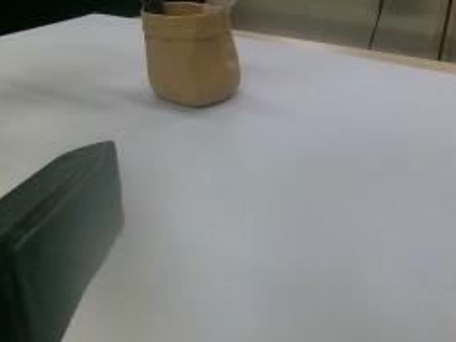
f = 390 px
the tan sack-shaped pot @ (191,54) aperture needed	3.1 inches
